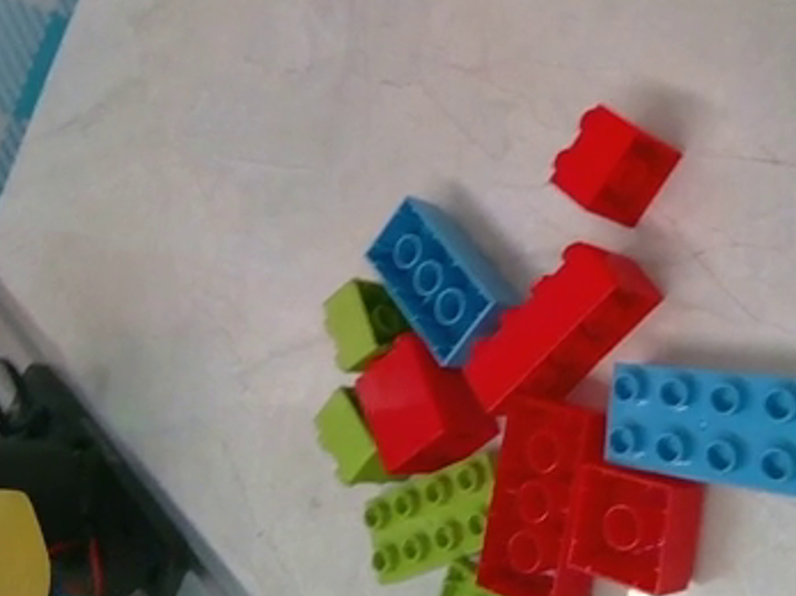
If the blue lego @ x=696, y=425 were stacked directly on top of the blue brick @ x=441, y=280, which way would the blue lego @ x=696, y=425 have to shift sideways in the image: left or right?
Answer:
Left
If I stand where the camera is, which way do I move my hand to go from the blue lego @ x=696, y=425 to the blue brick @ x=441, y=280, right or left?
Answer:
Left
